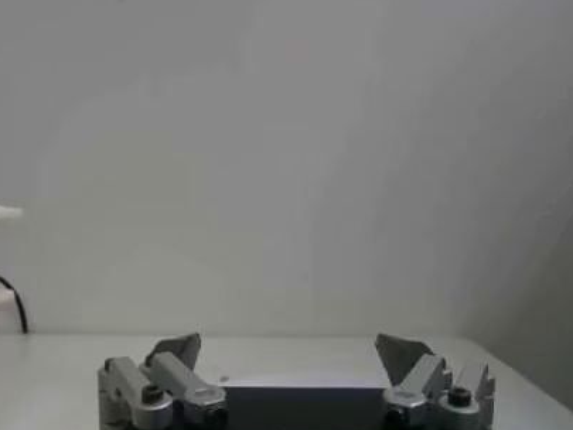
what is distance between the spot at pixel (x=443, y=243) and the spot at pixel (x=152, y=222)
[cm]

About 41.2cm.

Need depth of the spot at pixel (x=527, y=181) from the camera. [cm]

About 67.8cm.

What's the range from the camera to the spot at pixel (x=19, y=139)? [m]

About 0.632m.

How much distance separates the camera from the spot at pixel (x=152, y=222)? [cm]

About 64.5cm.

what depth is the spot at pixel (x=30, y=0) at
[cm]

About 62.2cm.

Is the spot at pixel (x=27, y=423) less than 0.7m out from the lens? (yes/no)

Yes.

